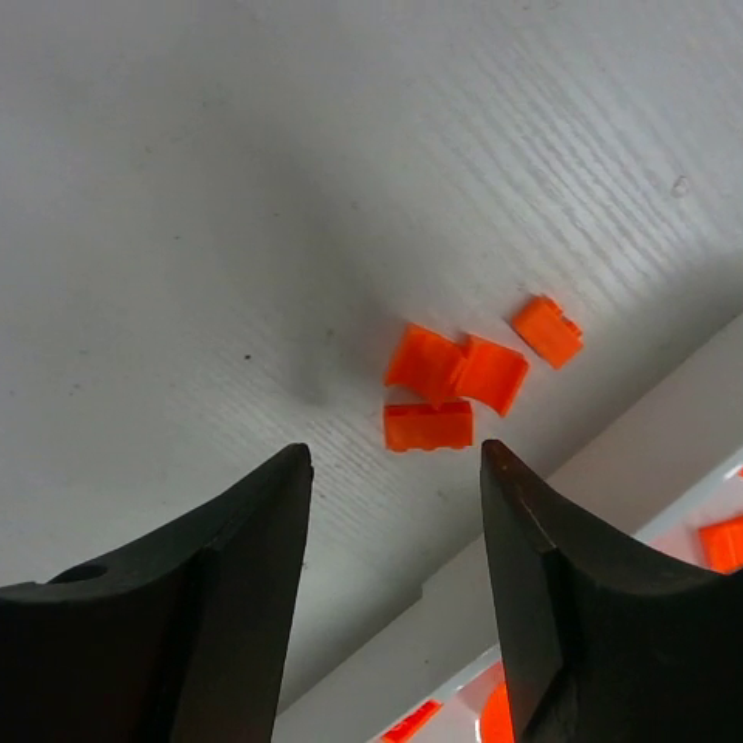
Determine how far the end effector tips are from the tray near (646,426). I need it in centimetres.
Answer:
6.5
